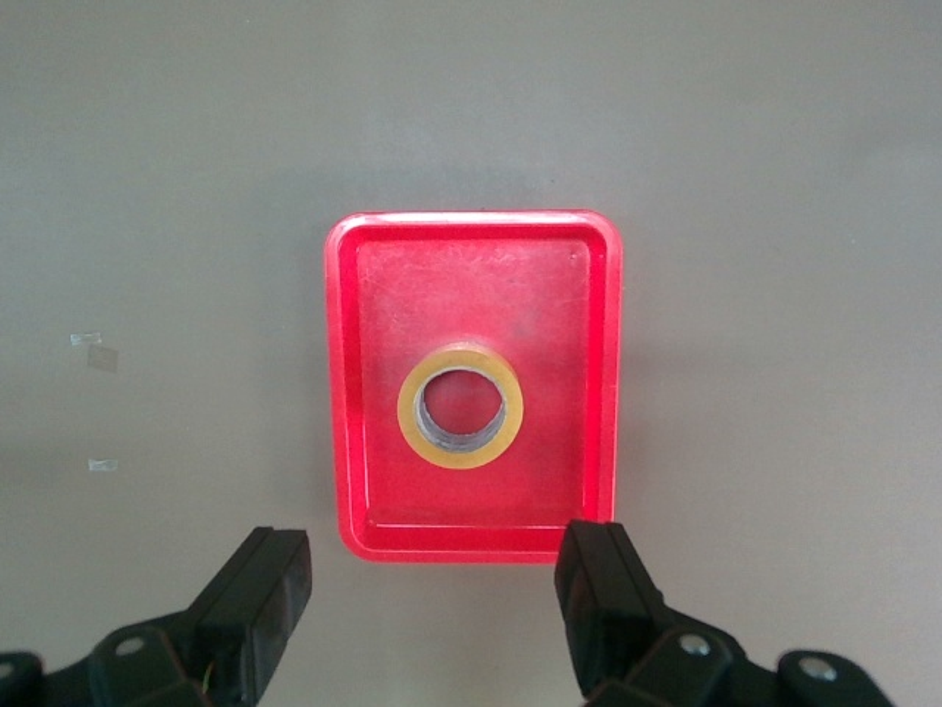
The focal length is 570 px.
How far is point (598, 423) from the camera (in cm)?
53.0
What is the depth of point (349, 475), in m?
0.545
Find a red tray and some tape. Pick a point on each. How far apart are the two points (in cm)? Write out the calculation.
Red tray: pixel (511, 290), depth ≈ 53.5 cm
Tape: pixel (449, 449), depth ≈ 52.2 cm
Gap across the image ≈ 15.8 cm
Depth gap = 53.5 − 52.2 = 1.3 cm
Total distance = √(gap across the image² + depth gap²) = √(15.8² + 1.3²) = 15.9 cm
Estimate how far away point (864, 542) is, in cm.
56.2
